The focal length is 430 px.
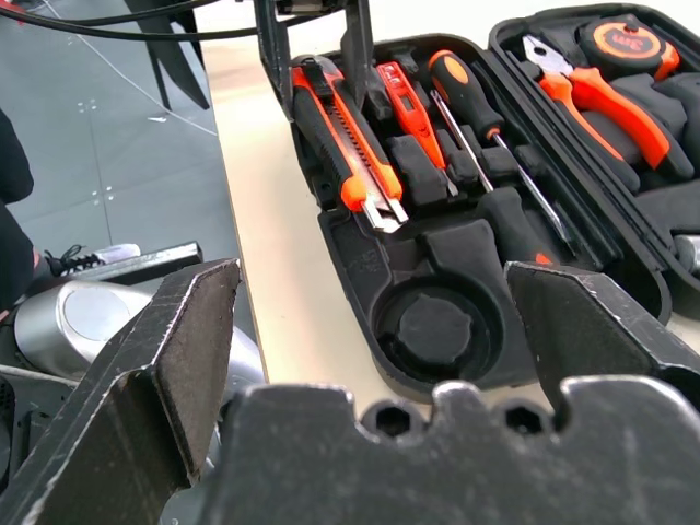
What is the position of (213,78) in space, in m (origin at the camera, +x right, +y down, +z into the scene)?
(-0.105, -0.145, 0.338)

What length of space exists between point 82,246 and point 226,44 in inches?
37.63

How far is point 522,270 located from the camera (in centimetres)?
9.4

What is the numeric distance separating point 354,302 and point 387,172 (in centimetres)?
6.5

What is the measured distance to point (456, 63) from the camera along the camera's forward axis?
0.291 meters

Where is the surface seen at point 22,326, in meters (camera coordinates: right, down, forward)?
(-0.245, 0.049, 0.322)

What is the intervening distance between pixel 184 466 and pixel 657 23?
0.408 meters

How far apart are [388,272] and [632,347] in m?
0.149

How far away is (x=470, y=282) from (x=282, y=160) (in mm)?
150

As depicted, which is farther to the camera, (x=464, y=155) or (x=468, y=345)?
(x=464, y=155)

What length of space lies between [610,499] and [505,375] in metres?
0.143

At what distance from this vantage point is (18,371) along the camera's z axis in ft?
0.940

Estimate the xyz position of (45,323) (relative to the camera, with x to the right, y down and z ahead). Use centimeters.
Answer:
(-22.8, 4.7, 32.2)

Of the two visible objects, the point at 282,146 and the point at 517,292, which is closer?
the point at 517,292

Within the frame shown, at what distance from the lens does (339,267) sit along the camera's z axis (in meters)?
0.209

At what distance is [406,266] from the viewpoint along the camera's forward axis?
217 millimetres

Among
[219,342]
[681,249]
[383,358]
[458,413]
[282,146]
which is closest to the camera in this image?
[458,413]

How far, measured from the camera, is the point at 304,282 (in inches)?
9.21

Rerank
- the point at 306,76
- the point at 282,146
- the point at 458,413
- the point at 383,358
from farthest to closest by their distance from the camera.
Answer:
1. the point at 282,146
2. the point at 306,76
3. the point at 383,358
4. the point at 458,413

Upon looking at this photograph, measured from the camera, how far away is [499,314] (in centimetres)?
19.4

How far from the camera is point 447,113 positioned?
27.2 cm

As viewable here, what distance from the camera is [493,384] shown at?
0.570ft
